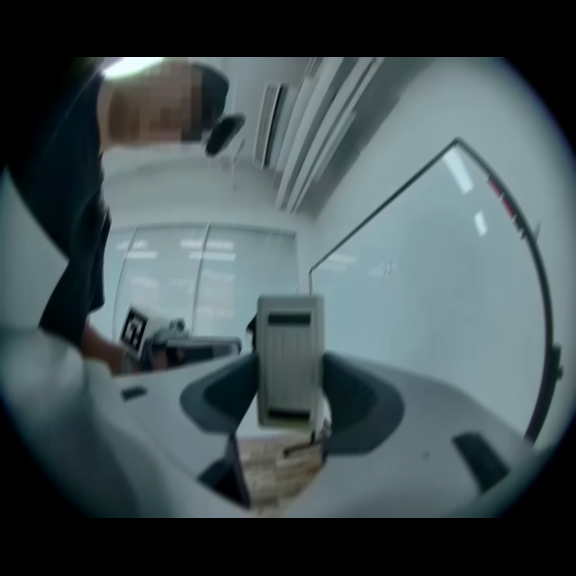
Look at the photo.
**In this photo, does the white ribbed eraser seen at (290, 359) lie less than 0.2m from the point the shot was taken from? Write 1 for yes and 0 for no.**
1

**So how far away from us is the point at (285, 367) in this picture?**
The camera is 0.072m from the point at (285, 367).

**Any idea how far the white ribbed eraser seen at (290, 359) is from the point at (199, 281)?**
My estimate is 1.613m.

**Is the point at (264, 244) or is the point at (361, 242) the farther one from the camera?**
That would be the point at (264, 244).

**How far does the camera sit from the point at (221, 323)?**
Roughly 1.323m.

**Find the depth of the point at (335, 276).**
0.862m from the camera.

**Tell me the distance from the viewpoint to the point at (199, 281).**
That's 1.342m.

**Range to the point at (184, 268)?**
The depth is 1.315m.

